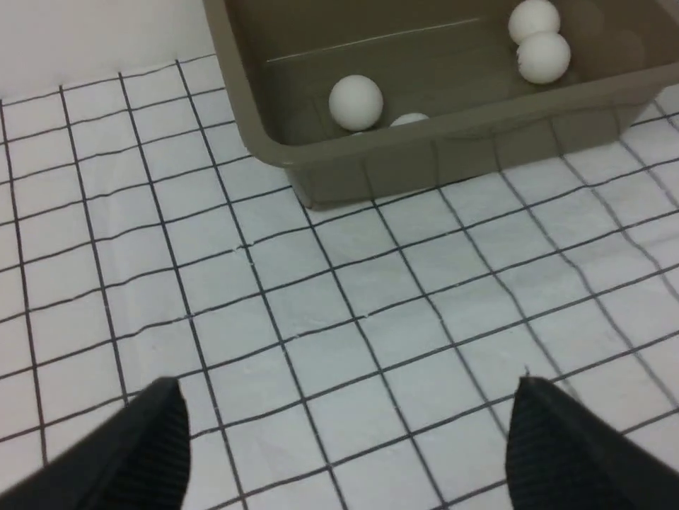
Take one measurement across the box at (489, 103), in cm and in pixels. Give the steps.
True size ≈ 27.1 cm
Endpoints: (231, 103), (647, 103)
Size in the image = 647 - 231 = 416 px
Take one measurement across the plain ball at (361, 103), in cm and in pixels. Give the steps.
True size ≈ 4.0 cm
Endpoints: (328, 103), (382, 103)
Size in the image = 382 - 328 = 54 px
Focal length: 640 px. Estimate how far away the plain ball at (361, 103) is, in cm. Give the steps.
Distance from the camera = focal length * true size / size in the image = 640 * 4.0 / 54 = 47.4 cm
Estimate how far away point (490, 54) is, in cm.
52.8
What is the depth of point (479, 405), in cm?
36.1
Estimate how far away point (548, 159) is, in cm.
46.7
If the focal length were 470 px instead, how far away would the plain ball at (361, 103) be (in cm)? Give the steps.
Distance from the camera = focal length * true size / size in the image = 470 * 4.0 / 54 = 34.8 cm
